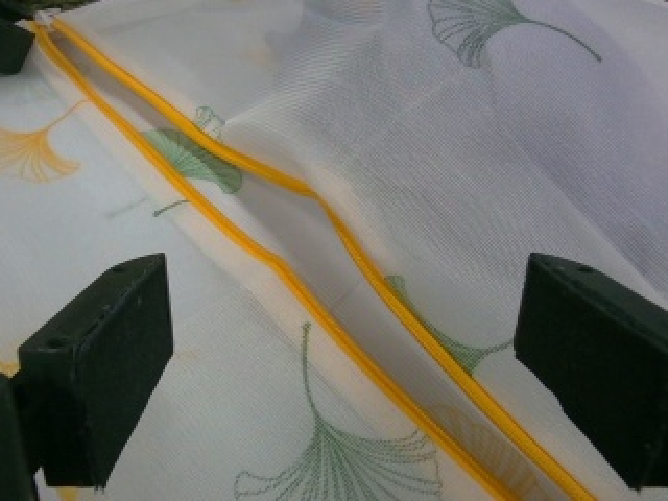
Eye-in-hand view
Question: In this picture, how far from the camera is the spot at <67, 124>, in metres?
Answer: 0.189 m

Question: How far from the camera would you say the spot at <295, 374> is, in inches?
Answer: 5.2 in

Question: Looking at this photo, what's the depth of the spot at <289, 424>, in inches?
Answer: 4.8 in

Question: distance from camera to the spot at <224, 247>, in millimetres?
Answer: 160 mm

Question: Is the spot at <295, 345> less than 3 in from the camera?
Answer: No

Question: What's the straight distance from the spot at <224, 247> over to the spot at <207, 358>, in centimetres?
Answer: 4.3 cm

